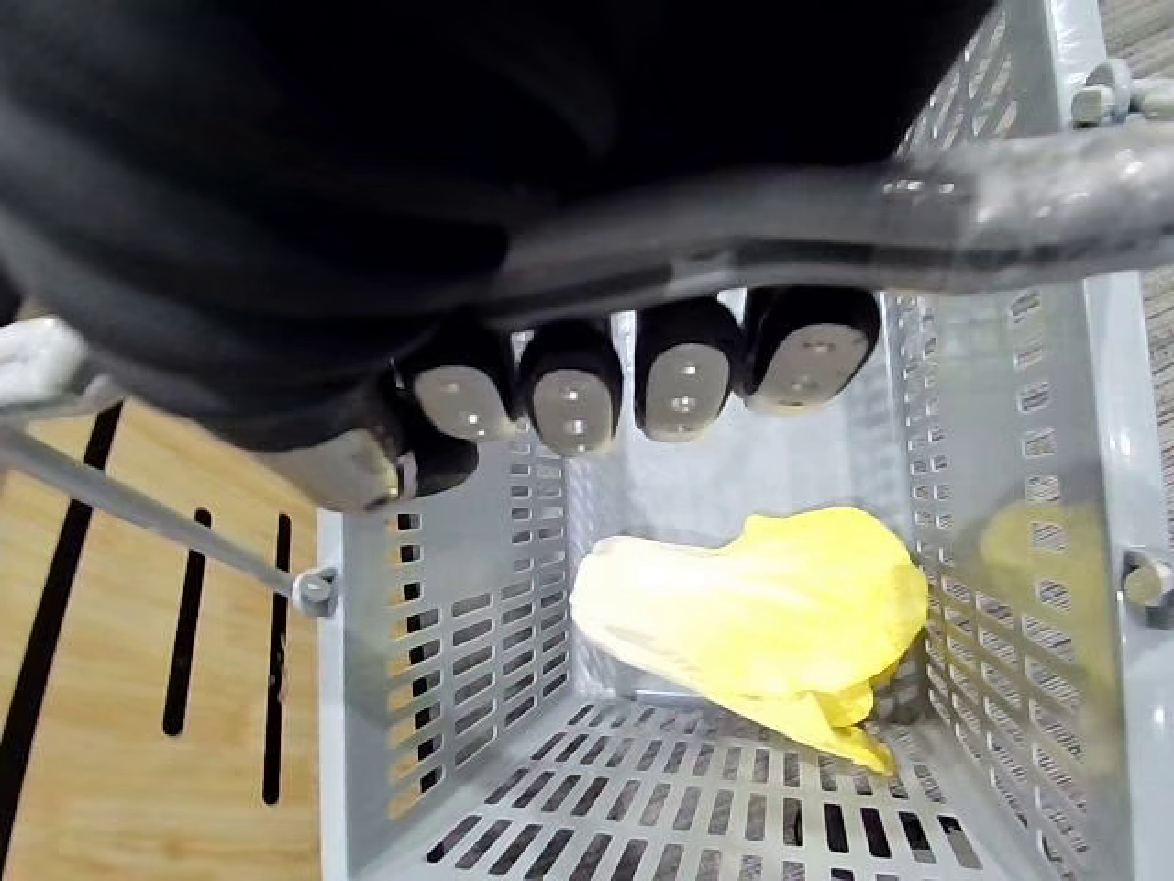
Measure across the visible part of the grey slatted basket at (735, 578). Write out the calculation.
Real size: about 22.3 cm
Edge pixels: (342, 578), (1119, 578)
Size in the image = 1119 - 342 = 777 px
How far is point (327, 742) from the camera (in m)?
0.209
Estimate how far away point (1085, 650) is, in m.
0.126
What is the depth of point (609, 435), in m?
0.099
